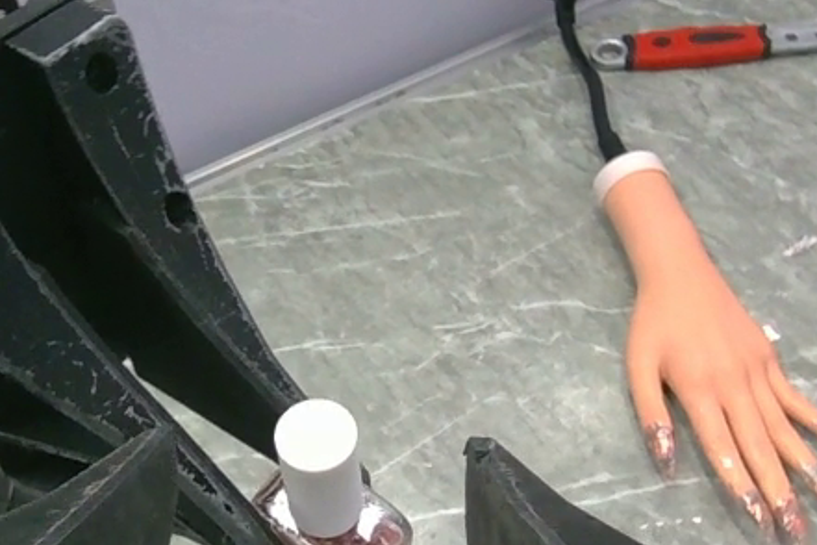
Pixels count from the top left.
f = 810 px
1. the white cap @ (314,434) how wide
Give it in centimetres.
Around 1.5 cm
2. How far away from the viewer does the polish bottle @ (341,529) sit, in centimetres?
Around 16.9 cm
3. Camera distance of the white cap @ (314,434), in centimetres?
Around 15.1 cm
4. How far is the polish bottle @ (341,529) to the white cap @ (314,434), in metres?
Around 0.029 m
